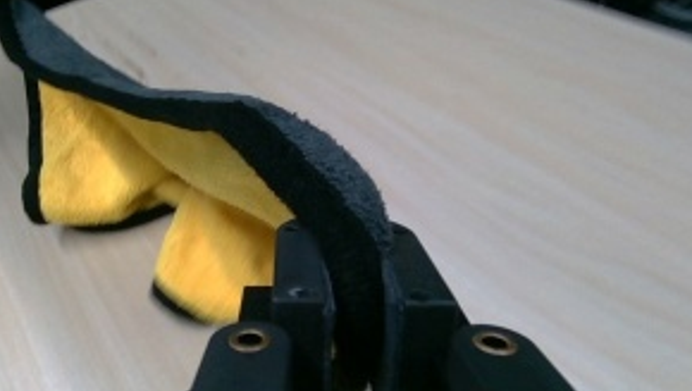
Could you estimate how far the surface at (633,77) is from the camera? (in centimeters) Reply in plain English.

Looking through the camera, the surface at (633,77) is about 39.6 centimeters away.

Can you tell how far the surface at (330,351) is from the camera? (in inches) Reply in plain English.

Seen from the camera, the surface at (330,351) lies at a depth of 3.0 inches.

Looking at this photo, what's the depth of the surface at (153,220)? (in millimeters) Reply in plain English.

Along the camera's viewing axis, the surface at (153,220) is 304 millimeters out.

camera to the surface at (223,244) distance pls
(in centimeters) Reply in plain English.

The range from the camera to the surface at (223,244) is 25.3 centimeters.

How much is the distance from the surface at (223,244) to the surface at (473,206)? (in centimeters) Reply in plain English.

The distance of the surface at (223,244) from the surface at (473,206) is about 14.6 centimeters.

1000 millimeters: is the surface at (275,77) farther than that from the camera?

no

